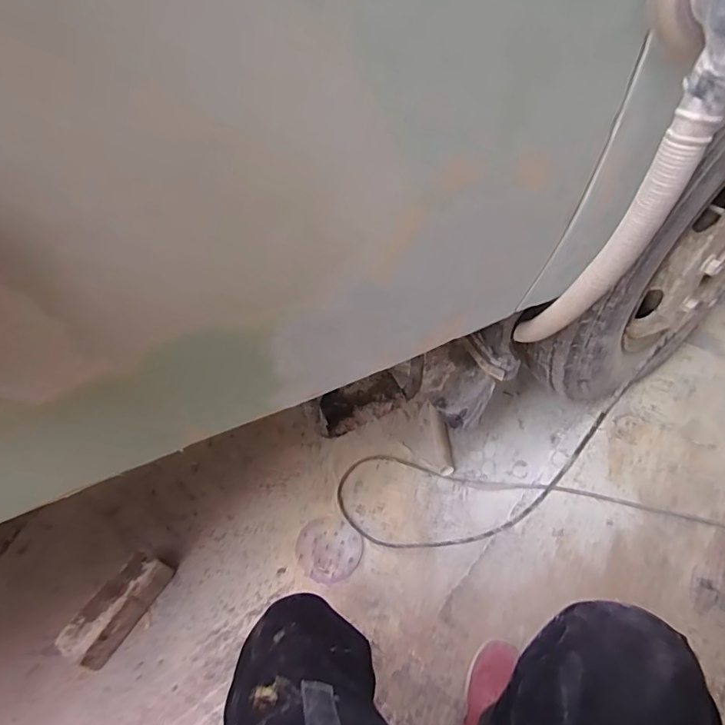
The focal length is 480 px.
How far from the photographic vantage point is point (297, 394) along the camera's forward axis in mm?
560

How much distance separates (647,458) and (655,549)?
19.2 cm

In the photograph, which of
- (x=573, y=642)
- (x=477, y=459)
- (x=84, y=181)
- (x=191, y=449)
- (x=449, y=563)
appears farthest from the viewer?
(x=191, y=449)

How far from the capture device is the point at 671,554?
3.049 feet

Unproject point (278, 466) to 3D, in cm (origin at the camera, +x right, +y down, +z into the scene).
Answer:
(-20.6, 25.6, 117.5)

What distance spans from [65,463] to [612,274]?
590mm

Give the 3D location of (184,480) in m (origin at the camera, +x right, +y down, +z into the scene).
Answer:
(-0.447, 0.298, 1.202)

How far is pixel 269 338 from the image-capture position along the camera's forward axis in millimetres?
446

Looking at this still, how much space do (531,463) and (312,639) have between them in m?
0.602

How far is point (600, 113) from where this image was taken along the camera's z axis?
41.5 centimetres

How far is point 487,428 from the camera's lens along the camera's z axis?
1126 millimetres

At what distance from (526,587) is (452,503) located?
0.207 metres

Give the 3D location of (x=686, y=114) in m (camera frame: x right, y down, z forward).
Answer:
(0.259, -0.198, 0.382)

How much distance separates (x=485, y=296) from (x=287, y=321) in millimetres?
248

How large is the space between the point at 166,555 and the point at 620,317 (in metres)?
1.053

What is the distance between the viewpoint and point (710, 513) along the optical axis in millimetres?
966

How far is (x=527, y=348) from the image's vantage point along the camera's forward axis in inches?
35.03

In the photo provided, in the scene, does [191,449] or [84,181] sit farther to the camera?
[191,449]

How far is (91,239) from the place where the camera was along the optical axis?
0.324 meters

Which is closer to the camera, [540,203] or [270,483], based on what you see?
[540,203]

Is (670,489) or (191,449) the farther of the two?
(191,449)

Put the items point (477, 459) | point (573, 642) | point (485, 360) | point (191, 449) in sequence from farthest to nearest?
point (191, 449) > point (477, 459) > point (485, 360) > point (573, 642)

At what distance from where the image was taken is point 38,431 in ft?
1.357
